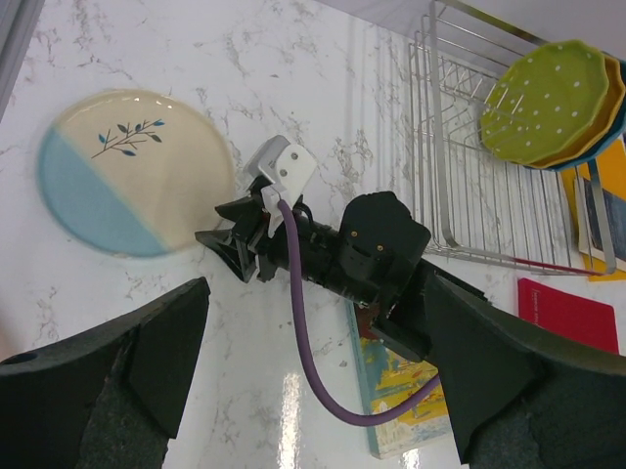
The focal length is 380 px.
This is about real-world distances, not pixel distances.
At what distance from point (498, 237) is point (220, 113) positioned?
479 millimetres

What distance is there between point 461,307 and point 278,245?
0.837 ft

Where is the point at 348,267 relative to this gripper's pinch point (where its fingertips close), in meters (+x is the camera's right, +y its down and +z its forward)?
(0.026, 0.007, 0.162)

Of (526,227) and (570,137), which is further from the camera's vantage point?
(526,227)

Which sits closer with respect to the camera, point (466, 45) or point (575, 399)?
point (575, 399)

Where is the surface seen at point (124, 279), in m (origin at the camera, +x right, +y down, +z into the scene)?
(-0.210, 0.048, 0.413)

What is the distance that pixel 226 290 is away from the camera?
1.478 feet

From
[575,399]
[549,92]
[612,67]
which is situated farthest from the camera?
[549,92]

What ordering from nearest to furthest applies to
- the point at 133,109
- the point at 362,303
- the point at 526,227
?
the point at 362,303
the point at 133,109
the point at 526,227

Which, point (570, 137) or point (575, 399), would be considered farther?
point (570, 137)

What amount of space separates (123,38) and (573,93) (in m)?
0.63

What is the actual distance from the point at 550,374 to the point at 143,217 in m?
0.44

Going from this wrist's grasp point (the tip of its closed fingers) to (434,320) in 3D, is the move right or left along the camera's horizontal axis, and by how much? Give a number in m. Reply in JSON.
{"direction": "right", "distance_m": 0.042}

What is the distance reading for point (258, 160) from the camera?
11.57 inches

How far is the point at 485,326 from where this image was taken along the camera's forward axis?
93 millimetres

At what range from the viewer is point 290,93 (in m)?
0.56

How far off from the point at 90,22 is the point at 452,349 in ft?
1.87

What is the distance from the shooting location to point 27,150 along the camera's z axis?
410 millimetres

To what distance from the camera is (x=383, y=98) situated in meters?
0.62

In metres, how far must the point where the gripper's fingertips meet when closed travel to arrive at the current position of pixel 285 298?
0.33

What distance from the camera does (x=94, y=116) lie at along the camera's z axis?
0.44 meters

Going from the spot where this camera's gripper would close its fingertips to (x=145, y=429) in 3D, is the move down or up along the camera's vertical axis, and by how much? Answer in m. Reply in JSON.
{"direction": "down", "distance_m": 0.030}

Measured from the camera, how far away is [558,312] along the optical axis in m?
0.63

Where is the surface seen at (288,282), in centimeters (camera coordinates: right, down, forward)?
(-3.8, 5.9, 48.1)

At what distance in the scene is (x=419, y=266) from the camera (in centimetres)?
35.0

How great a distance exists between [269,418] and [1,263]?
1.050ft

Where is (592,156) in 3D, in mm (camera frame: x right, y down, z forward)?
(413, -119, 572)
